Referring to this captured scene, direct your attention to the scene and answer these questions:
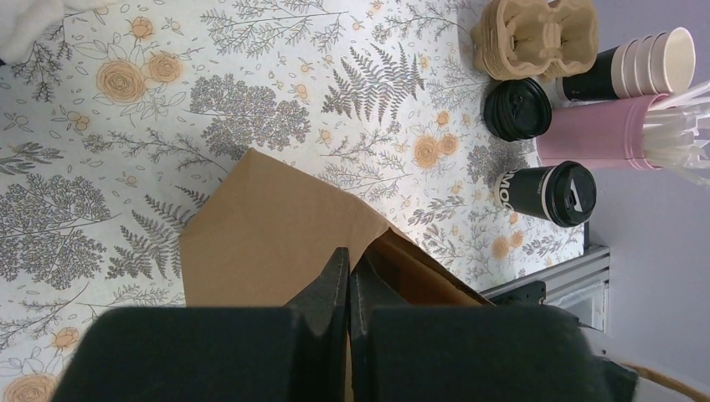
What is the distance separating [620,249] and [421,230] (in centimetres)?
49.7

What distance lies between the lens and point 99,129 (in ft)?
1.099

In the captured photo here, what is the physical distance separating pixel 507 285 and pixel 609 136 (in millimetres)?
277

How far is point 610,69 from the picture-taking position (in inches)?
21.08

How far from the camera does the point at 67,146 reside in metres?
0.326

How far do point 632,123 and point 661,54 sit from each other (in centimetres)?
9.5

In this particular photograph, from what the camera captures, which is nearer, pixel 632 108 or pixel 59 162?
pixel 59 162

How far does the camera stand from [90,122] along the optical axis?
33.1cm

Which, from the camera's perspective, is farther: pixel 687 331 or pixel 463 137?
pixel 687 331

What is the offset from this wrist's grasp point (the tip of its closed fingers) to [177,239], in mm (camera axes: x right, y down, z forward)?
(-184, 17, 224)

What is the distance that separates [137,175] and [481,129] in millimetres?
463

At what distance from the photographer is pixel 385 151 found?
47.9cm

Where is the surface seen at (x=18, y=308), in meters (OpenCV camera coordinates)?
(-0.305, 0.094, 0.322)

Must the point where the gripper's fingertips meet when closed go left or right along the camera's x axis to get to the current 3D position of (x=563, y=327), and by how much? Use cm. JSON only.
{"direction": "right", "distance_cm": 2.1}

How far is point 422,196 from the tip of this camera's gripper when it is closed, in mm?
377

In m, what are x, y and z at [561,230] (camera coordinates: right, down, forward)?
(0.383, 0.048, 0.668)

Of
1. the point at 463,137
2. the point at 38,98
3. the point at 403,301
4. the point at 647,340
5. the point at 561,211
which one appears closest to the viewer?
the point at 403,301

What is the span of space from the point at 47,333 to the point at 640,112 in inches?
28.78

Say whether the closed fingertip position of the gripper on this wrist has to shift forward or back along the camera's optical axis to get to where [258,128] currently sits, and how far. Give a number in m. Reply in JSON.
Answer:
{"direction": "forward", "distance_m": 0.252}

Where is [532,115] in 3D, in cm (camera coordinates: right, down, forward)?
(26.6, -13.4, 54.1)

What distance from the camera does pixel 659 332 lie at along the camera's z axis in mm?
693

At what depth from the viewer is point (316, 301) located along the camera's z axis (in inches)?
3.40

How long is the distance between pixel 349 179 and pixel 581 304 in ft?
1.909

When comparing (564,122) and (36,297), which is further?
(564,122)

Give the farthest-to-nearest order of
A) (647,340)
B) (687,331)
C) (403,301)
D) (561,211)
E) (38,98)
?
(647,340), (687,331), (561,211), (38,98), (403,301)

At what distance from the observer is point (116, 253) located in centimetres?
35.2

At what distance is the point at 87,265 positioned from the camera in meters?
0.342
